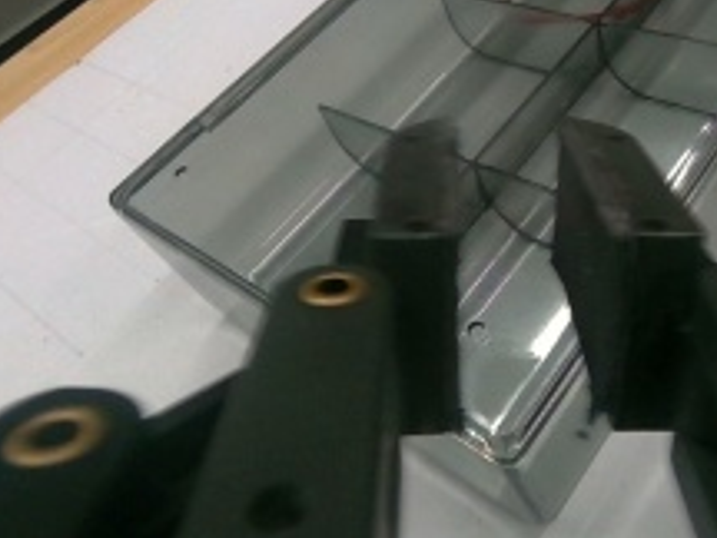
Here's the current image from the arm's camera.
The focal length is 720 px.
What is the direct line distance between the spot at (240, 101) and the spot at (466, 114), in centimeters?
~7.1 cm

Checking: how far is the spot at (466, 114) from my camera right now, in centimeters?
~22.5 cm

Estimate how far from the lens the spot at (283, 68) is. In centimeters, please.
~20.2 cm

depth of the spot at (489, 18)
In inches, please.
~9.2 in

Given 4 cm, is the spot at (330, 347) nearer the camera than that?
no

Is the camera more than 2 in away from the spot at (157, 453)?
yes

